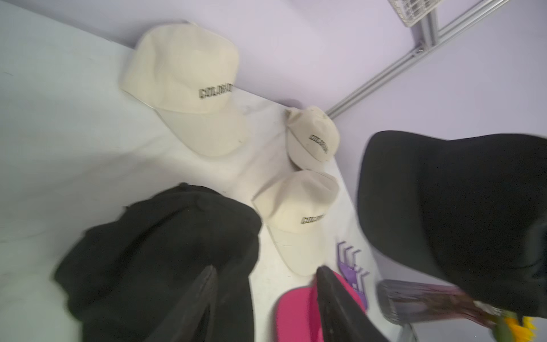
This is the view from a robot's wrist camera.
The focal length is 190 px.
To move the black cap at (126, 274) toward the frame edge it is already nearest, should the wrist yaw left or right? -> Right.
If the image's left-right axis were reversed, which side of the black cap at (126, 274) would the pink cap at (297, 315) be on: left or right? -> Left.
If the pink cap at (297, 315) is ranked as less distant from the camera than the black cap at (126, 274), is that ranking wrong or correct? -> Wrong.
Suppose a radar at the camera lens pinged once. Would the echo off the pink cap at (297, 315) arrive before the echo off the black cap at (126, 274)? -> No.
